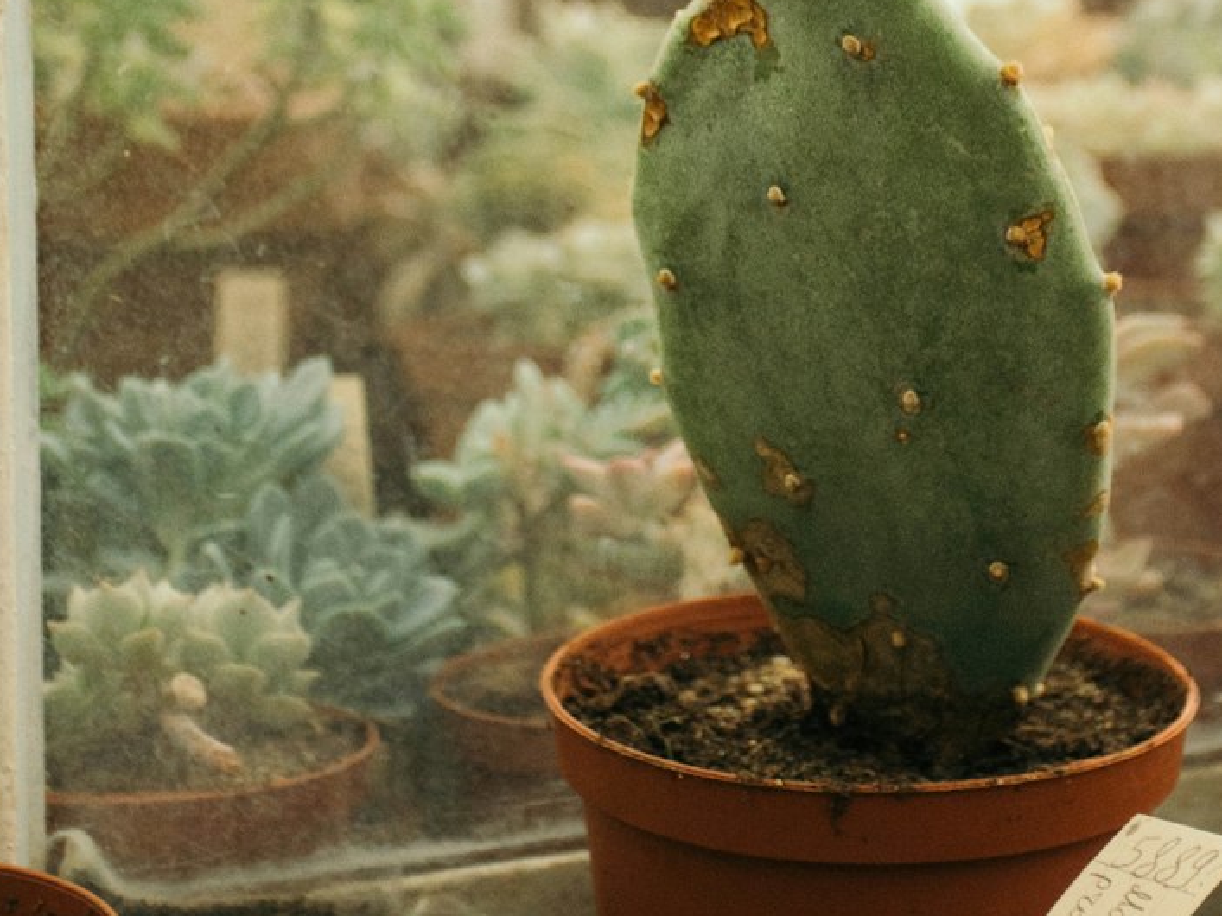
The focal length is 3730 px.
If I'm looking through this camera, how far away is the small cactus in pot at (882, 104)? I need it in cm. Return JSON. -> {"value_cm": 79.3}
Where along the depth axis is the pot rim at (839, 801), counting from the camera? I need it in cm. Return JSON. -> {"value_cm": 79.6}
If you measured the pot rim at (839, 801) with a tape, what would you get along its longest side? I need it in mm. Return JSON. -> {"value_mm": 132}
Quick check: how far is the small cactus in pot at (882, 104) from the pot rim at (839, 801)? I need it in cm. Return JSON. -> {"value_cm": 14.9}
